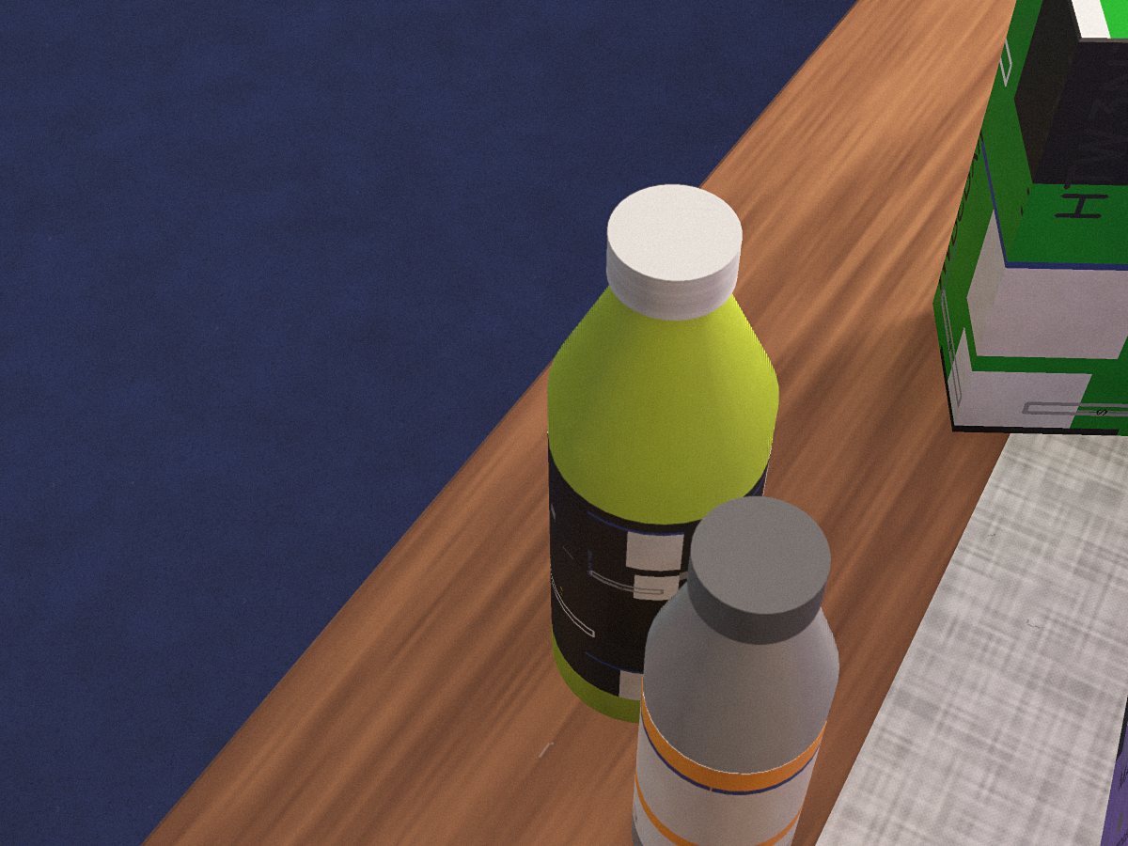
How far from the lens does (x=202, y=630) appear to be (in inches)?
50.02

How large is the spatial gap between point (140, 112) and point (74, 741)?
0.747 meters

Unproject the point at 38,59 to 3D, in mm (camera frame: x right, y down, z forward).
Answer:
(-589, -407, 1720)

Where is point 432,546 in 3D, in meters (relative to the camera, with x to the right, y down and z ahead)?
(-0.043, 0.041, 0.508)

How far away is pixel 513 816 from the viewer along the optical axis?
45.0 cm

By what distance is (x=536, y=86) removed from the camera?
168.9 centimetres

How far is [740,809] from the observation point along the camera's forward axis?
37.9 cm

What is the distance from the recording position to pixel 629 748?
463 millimetres

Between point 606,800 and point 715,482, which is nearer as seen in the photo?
point 715,482

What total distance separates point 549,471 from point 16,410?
1.124 meters

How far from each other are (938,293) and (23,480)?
101.8 centimetres

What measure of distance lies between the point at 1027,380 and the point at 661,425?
199 millimetres

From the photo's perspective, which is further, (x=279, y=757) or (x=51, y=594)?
(x=51, y=594)

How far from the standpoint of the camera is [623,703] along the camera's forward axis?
0.460 metres

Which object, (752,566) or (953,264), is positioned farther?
(953,264)

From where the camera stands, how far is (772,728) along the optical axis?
349mm

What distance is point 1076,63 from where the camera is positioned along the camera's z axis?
406mm
